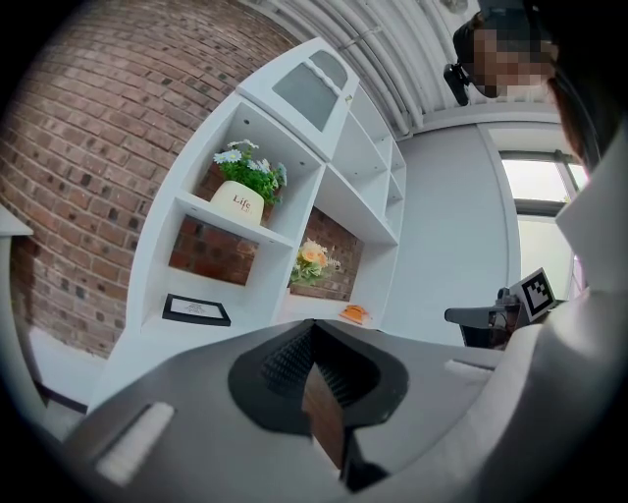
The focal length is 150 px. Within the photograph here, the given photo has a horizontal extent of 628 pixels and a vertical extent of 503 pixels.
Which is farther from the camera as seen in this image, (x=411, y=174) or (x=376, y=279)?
(x=411, y=174)

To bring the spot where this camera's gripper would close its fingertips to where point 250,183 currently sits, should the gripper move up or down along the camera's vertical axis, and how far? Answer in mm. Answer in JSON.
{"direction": "up", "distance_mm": 206}

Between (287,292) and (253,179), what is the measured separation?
0.363m

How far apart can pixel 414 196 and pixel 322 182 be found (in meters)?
1.098

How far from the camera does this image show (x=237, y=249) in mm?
550

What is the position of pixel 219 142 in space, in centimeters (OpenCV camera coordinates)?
(-24.5, -27.5, 29.9)

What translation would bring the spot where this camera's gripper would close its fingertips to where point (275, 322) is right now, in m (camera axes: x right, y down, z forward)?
(-0.098, 0.123, 0.213)

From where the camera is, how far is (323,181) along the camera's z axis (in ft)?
1.584

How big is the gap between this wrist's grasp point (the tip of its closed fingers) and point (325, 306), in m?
0.720

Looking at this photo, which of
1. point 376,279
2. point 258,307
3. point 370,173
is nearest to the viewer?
point 258,307

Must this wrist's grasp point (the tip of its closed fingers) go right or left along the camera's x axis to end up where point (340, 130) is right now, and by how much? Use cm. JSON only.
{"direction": "right", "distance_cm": 7.8}

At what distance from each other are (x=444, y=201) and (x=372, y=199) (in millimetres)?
788

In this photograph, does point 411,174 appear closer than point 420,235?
No

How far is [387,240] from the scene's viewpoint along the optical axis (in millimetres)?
840

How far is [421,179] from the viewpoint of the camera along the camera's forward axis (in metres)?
1.122

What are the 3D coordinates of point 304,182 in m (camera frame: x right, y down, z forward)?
(-0.025, -0.194, 0.411)

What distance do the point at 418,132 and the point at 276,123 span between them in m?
1.762

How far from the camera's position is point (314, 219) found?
2.615 ft

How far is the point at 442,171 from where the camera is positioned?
0.993m

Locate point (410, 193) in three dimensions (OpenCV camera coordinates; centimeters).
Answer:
(88.9, -50.7, 116.8)

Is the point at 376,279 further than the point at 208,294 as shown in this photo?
Yes

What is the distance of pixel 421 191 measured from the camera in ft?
3.593

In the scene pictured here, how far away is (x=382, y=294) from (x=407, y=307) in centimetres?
30.9

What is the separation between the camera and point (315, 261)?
423mm

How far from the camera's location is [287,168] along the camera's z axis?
42.8cm

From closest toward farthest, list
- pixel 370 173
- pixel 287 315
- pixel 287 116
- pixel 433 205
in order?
pixel 287 116
pixel 287 315
pixel 370 173
pixel 433 205

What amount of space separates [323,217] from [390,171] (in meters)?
0.462
